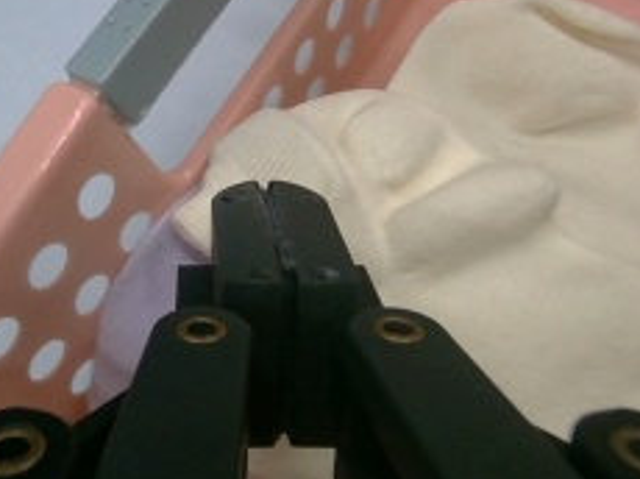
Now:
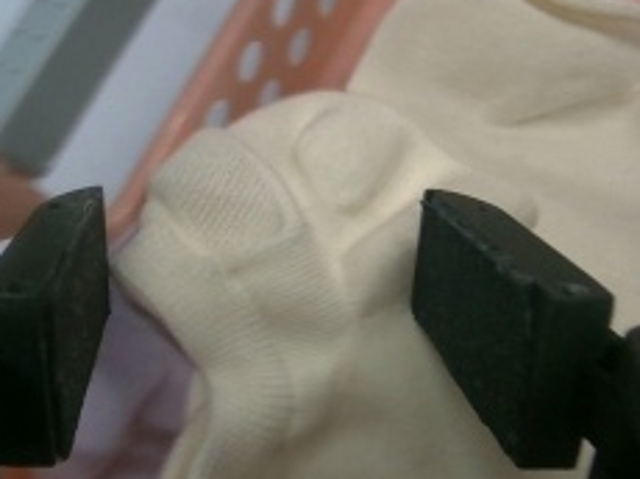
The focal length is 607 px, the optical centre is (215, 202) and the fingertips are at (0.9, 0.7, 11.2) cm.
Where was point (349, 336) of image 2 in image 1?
[391, 286]
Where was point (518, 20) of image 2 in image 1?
[542, 39]
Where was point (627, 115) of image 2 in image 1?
[635, 130]
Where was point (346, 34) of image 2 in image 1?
[384, 47]
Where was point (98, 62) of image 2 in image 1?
[189, 33]
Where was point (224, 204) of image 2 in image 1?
[278, 170]
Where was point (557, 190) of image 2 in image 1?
[574, 187]
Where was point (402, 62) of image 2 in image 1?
[437, 69]
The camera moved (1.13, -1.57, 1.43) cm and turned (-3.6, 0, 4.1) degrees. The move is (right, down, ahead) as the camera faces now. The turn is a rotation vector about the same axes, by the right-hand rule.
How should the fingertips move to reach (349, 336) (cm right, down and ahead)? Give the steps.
In image 1: (391, 286)
Lens distortion: small
Without the rotation = (391, 286) rotated by (3.6, 0, -4.1) degrees = (394, 235)
Disparity in y = 235 − 336 = -101 px
Pixels from centre = 235 − 202 = 33 px
Depth = (focal length × move down − pixels from centre × move ahead) / disparity = (607 × (-1.57) − 33 × 1.43) / (-101) = (-952.99 − 47.19) / (-101) = -1000.18 / (-101) = 9.9 cm
Right of the camera = (x − centre x) × depth / focal length = (349 − 215) × 9.9 / 607 = 2.2 cm
Down from the camera = (y − centre y) × depth / focal length = (336 − 202) × 9.9 / 607 = 2.2 cm
From the fingertips = (right, down, depth) − fingertips = (2.2, 2.2, 9.9) − (0.9, 0.7, 11.2) = (1.3, 1.5, -1.3) cm
Between the fingers? maybe
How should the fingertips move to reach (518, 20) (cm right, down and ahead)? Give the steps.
In image 1: (542, 39)
Lens distortion: small
Without the rotation = (542, 39) rotated by (3.6, 0, -4.1) degrees = (535, -26)
Disparity in y = -26 − 20 = -46 px
Pixels from centre = -26 − 202 = -228 px
Depth = (focal length × move down − pixels from centre × move ahead) / disparity = (607 × (-1.57) − (-228) × 1.43) / (-46) = (-952.99 − (-326.04)) / (-46) = -626.95 / (-46) = 13.6 cm
Right of the camera = (x − centre x) × depth / focal length = (518 − 215) × 13.6 / 607 = 6.8 cm
Down from the camera = (y − centre y) × depth / focal length = (20 − 202) × 13.6 / 607 = -4.1 cm
From the fingertips = (right, down, depth) − fingertips = (6.8, -4.1, 13.6) − (0.9, 0.7, 11.2) = (5.9, -4.8, 2.4) cm
Between the fingers? no
